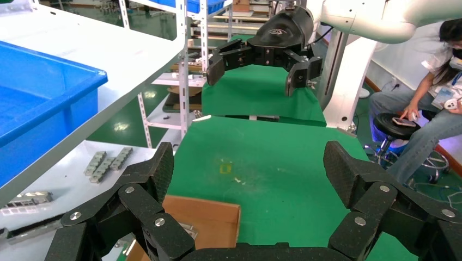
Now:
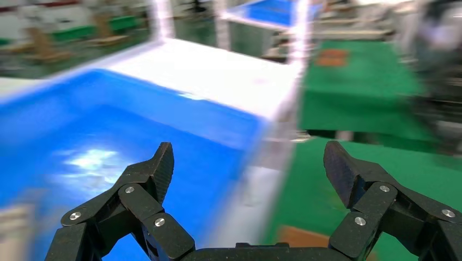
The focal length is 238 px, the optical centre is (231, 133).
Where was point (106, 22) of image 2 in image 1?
out of view
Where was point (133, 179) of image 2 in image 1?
on the gripper
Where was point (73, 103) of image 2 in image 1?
out of view
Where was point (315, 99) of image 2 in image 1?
[223, 86]
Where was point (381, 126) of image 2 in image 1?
[280, 110]
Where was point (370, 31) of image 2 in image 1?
hidden
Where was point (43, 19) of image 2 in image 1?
out of view
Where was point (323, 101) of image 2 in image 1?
[230, 87]
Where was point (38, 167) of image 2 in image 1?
out of view
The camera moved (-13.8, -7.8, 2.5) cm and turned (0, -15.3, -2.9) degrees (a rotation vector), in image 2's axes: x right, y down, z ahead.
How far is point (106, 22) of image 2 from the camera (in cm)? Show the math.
Same point in image 1: out of view, so can't triangulate
Depth ≈ 318.0 cm
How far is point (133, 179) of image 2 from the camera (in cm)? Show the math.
Same point in image 1: it moves with the camera, so can't triangulate
Depth ≈ 11.4 cm
